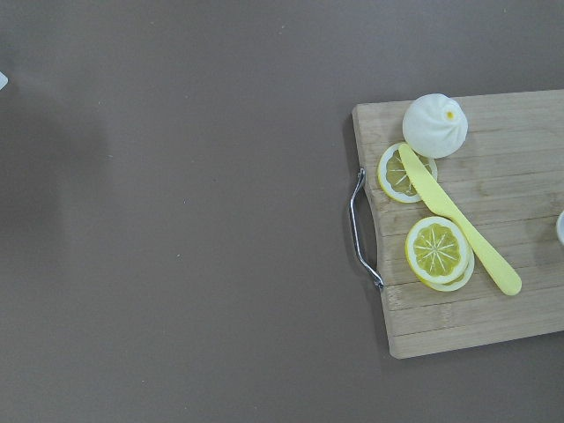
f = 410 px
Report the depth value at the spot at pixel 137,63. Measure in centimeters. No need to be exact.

39cm

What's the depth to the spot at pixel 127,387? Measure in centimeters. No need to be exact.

35cm

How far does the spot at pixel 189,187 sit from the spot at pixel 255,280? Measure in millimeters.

105mm

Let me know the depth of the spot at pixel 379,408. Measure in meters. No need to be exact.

0.37m

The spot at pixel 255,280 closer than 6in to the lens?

no

